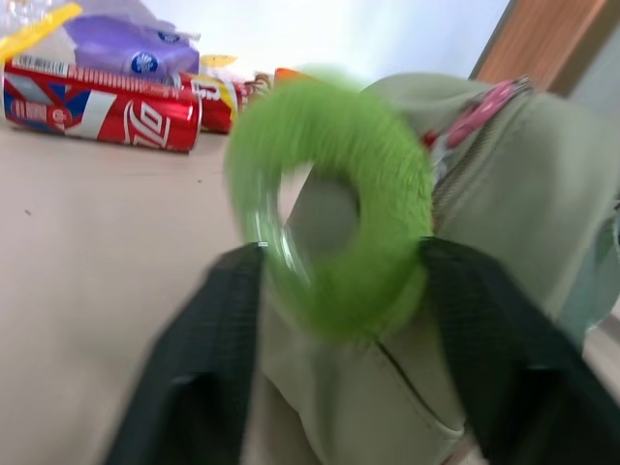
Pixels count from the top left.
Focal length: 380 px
> Please compare the spot at (325, 435) and the spot at (539, 132) and say which is nearer to the camera.
Closer: the spot at (539, 132)
> Please compare the spot at (569, 237) and the green plush keychain at (335, 203) and say which is nearer to the camera.
Closer: the spot at (569, 237)
> Please compare the spot at (396, 22) and the spot at (338, 221) and say which is nearer to the camera.
Closer: the spot at (338, 221)
> Please compare the spot at (332, 285) and the spot at (595, 383) and say which is nearer to the camera.
Closer: the spot at (595, 383)
> Distance, the spot at (595, 383) to the green plush keychain at (335, 203) in cm?
The distance is about 7.7 cm.
